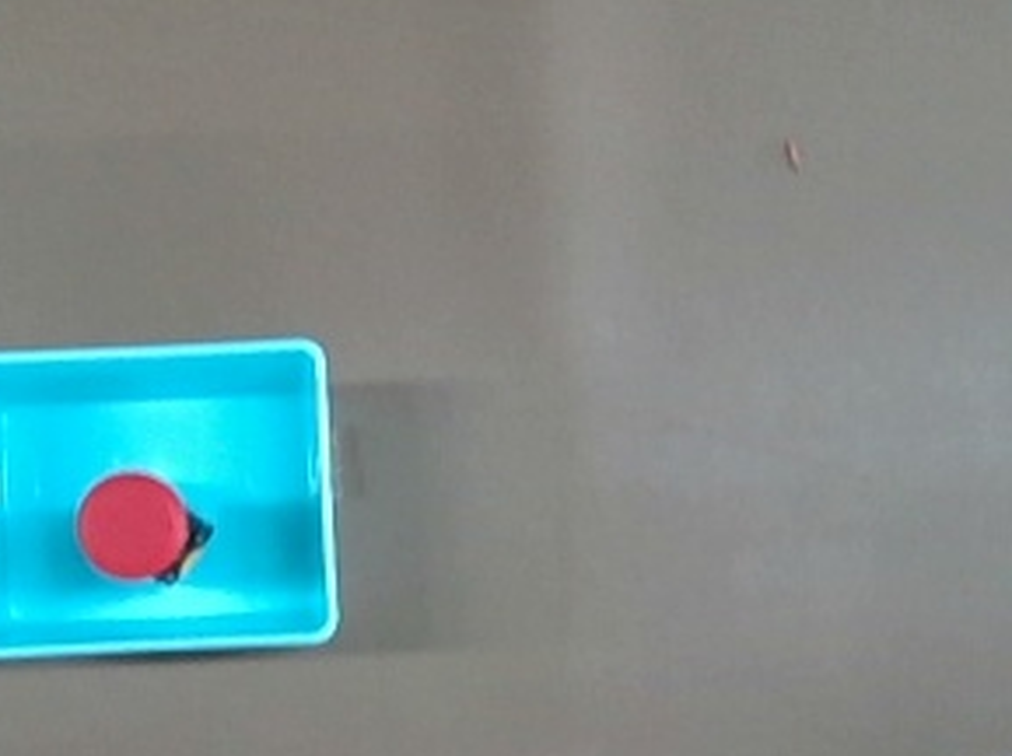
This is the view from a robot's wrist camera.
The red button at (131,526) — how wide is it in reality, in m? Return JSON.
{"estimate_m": 0.039}
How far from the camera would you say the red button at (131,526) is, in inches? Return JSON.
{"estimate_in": 18.9}
